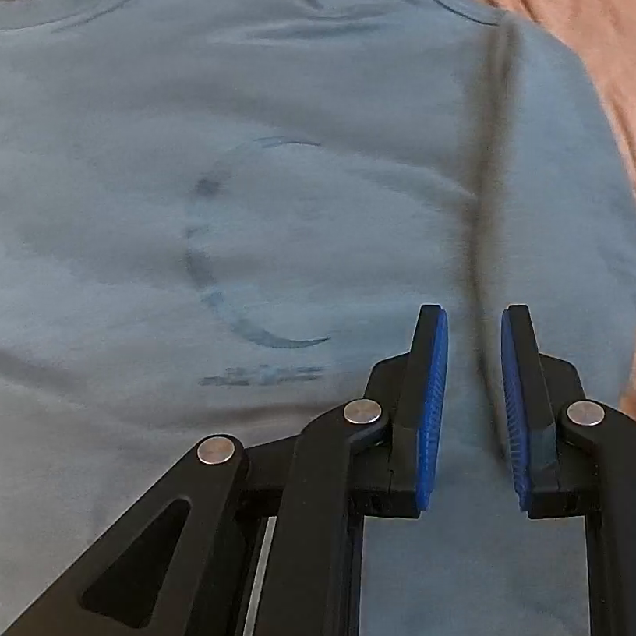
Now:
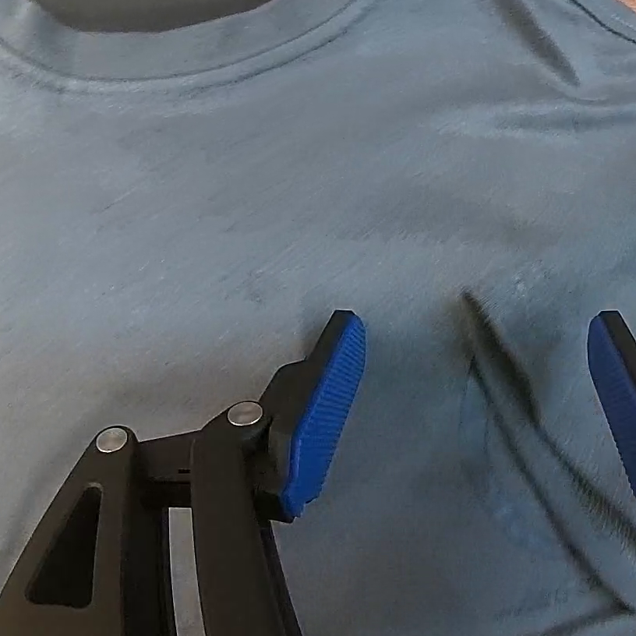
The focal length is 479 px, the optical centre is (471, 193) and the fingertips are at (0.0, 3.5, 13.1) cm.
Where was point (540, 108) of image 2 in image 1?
[283, 24]
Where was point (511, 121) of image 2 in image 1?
[259, 34]
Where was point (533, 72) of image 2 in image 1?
[282, 0]
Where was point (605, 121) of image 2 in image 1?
[336, 31]
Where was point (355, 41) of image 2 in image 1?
out of view
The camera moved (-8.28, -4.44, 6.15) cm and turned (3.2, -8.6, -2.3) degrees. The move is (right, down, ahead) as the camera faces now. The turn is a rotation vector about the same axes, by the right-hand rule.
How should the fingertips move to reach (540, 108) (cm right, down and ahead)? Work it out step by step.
In image 1: (283, 24)
Lens distortion: too large to triangulate
Estimated depth: about 16.8 cm
Right of the camera = (x - centre x) * depth / focal length = (540 - 471) * 16.8 / 479 = 2.4 cm
Down from the camera = (y - centre y) * depth / focal length = (108 - 193) * 16.8 / 479 = -3.0 cm
From the fingertips = (right, down, depth) - fingertips = (2.4, -3.0, 16.8) - (0.0, 3.5, 13.1) = (2.4, -6.5, 3.7) cm
Would closing now pinch that exact spot? no
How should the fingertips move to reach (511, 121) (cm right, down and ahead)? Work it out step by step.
In image 1: (259, 34)
Lens distortion: too large to triangulate
Estimated depth: about 16.1 cm
Right of the camera = (x - centre x) * depth / focal length = (511 - 471) * 16.1 / 479 = 1.3 cm
Down from the camera = (y - centre y) * depth / focal length = (121 - 193) * 16.1 / 479 = -2.4 cm
From the fingertips = (right, down, depth) - fingertips = (1.3, -2.4, 16.1) - (0.0, 3.5, 13.1) = (1.3, -5.9, 3.0) cm
Would closing now pinch that exact spot? no
